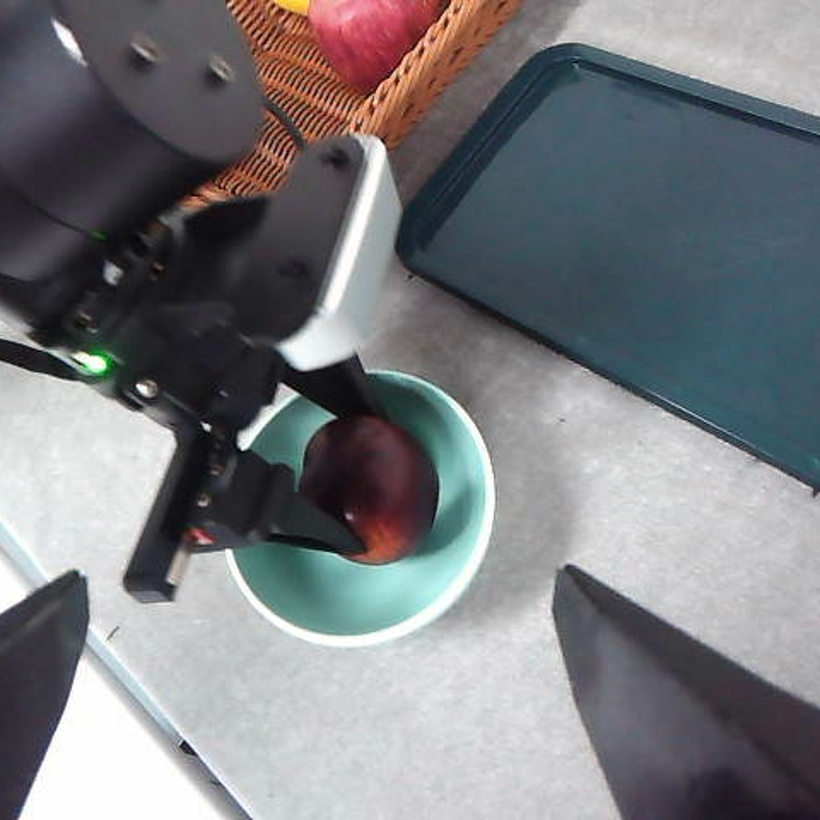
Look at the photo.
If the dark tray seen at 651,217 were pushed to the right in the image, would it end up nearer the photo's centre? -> no
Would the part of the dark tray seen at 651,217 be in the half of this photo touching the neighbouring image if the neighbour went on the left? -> no
